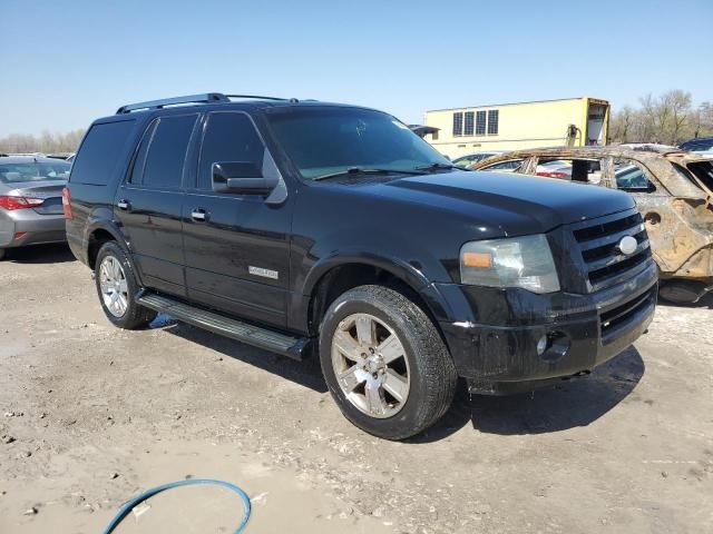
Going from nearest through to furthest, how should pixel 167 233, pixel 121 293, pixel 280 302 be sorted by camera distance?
pixel 280 302
pixel 167 233
pixel 121 293

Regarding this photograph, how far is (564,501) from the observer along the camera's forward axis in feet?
9.23

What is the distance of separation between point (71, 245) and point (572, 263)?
5.28 meters

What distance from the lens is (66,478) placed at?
3.10m

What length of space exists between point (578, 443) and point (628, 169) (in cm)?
378

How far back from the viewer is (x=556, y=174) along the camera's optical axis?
1005 centimetres

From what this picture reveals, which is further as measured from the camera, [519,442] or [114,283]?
[114,283]

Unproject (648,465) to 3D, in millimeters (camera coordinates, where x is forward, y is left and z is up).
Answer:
(3121, -1563, -1063)

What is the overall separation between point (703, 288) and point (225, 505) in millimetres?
5261

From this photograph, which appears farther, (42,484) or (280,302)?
(280,302)

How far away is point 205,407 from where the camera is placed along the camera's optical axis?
395 cm

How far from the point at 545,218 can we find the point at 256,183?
177 cm

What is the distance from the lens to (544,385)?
9.95 feet

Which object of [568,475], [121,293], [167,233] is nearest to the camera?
[568,475]

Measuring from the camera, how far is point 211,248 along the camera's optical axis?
4.23 meters

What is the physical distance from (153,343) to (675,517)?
4.26m

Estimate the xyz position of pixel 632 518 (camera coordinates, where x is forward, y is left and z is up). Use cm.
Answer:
(267, -126, -116)

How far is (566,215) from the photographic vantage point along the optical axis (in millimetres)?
3064

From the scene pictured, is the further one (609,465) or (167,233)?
(167,233)

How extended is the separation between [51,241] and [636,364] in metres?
8.19

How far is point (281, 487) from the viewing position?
297 centimetres

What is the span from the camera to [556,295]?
9.49 feet

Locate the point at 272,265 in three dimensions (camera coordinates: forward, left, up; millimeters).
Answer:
(3797, 547, 11)
